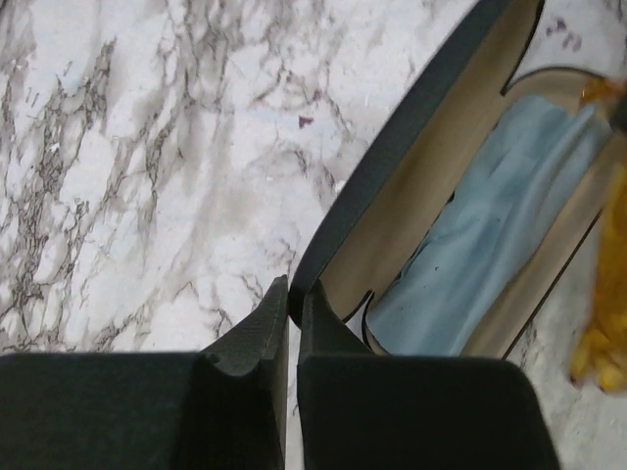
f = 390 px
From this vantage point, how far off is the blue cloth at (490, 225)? 0.171 m
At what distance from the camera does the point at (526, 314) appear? 0.175 m
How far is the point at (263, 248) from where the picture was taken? 0.221 m
